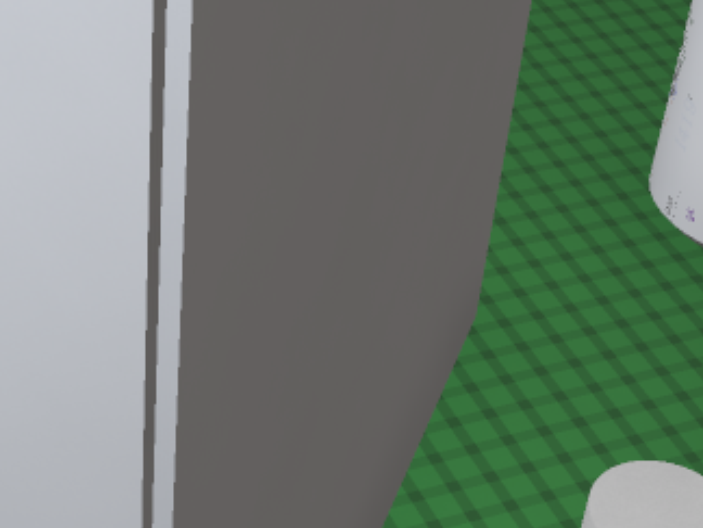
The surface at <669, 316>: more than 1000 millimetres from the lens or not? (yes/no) No
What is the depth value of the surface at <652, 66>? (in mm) 740 millimetres
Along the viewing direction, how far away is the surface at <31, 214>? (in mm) 255 millimetres
